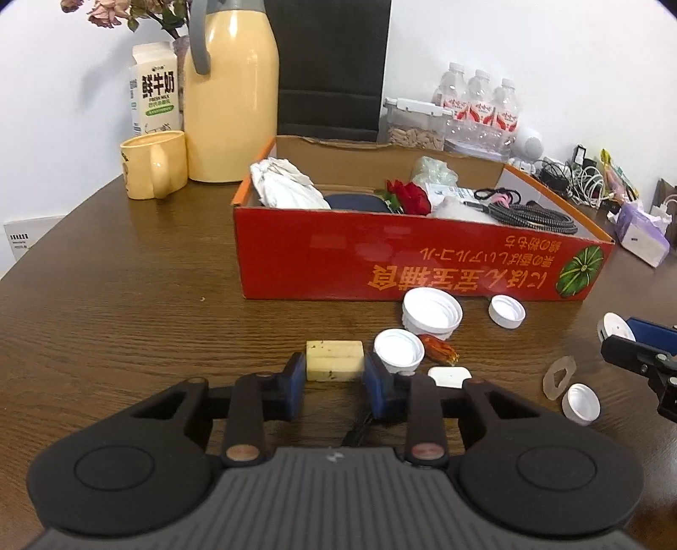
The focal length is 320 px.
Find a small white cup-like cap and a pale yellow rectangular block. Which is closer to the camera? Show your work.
Small white cup-like cap: at (399, 350), depth ≈ 17.9 cm
Pale yellow rectangular block: at (334, 360), depth ≈ 15.9 cm
Depths: 15.9 < 17.9
Answer: pale yellow rectangular block
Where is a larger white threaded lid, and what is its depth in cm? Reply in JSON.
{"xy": [432, 313], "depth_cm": 19.8}
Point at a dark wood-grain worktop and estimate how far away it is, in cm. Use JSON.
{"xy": [127, 296], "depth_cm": 20.8}
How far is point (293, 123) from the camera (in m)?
0.500
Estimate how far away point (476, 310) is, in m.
0.228
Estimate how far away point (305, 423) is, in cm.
14.8
